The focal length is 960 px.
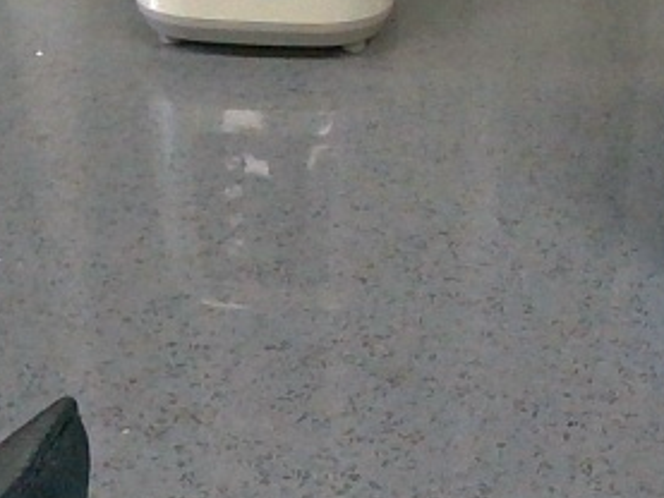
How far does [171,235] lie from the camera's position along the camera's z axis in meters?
0.401

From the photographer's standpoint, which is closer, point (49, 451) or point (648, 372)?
point (49, 451)

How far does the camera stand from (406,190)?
43.3cm

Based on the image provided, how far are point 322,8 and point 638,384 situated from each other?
11.57 inches

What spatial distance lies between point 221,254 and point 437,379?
0.110 metres

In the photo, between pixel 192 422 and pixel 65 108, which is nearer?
pixel 192 422

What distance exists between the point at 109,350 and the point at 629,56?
0.382m

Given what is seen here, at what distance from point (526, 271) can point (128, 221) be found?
0.550 feet

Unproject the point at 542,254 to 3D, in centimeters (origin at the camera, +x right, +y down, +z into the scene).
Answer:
(8.7, 0.2, 39.0)

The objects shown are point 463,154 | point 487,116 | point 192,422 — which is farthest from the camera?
point 487,116

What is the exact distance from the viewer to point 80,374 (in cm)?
33.0

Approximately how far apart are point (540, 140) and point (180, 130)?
18.0cm

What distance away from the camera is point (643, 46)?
590 mm

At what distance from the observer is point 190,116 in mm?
494

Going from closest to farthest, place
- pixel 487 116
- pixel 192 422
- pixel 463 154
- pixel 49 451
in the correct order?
pixel 49 451 < pixel 192 422 < pixel 463 154 < pixel 487 116

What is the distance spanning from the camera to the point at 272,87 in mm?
526

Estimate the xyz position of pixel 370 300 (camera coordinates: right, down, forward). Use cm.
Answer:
(1.5, 2.0, 36.6)

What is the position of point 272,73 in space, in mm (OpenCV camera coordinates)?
(-33, -99, 541)

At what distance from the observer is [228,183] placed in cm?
43.8

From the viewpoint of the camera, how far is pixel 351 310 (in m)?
0.360

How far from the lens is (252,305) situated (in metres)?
0.362

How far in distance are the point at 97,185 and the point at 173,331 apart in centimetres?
11.5

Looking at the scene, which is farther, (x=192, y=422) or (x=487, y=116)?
(x=487, y=116)
